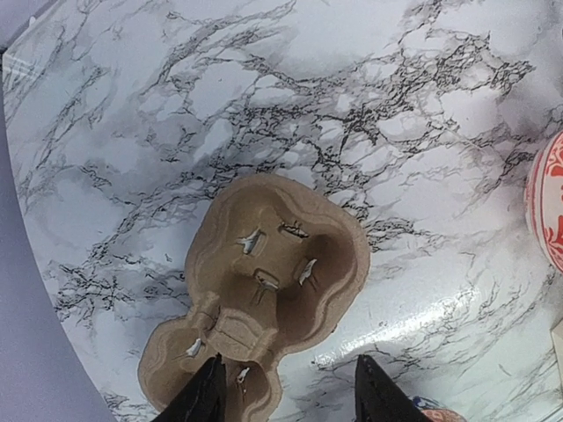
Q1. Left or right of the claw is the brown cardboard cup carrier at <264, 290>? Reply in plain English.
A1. Left, no doubt.

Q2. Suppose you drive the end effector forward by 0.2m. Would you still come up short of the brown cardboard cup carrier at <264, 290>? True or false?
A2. false

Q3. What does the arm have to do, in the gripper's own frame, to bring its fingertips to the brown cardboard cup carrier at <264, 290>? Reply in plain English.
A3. Move the gripper 0.018m to the left, 0.050m down and 0.108m forward.

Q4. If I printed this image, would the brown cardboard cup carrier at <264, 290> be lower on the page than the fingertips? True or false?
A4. False.

